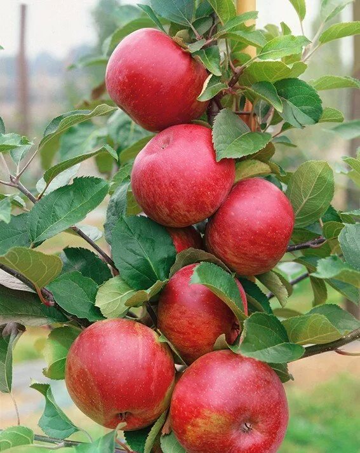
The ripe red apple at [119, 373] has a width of 7.7 centimetres.
